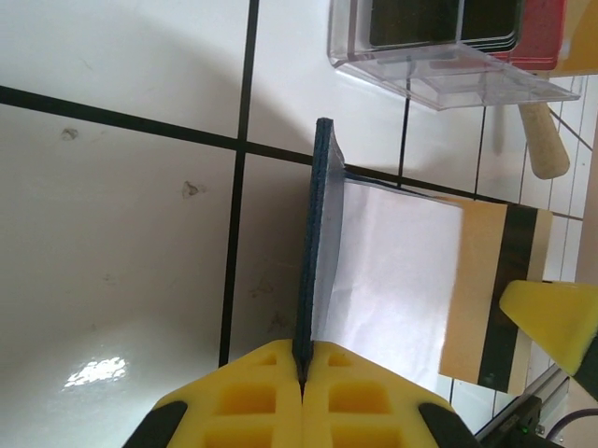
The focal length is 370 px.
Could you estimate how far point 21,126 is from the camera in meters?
0.085

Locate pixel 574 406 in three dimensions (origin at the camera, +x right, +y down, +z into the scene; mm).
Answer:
(426, 278, 564)

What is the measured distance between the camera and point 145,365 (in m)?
0.111

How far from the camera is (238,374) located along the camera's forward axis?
0.240 ft

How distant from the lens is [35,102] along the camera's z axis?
8.6cm

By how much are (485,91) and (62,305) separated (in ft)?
0.631

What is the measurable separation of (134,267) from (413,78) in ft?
0.463

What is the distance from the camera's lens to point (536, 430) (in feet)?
1.383

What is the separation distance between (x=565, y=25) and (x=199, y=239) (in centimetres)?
18.7

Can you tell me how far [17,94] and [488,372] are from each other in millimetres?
202

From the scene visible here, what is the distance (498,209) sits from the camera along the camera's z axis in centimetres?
16.9

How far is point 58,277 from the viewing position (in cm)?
9.3

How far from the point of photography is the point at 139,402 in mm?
111

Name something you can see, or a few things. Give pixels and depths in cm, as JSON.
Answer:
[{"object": "gold-tan card", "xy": [472, 280], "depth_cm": 17.3}, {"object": "card holder", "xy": [318, 233], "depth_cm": 8.1}]

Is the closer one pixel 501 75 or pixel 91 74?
pixel 91 74

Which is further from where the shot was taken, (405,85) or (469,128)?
(469,128)

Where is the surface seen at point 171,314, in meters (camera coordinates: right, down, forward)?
(-0.039, 0.027, 0.115)

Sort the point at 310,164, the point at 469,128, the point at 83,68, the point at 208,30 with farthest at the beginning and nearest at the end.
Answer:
the point at 469,128
the point at 310,164
the point at 208,30
the point at 83,68
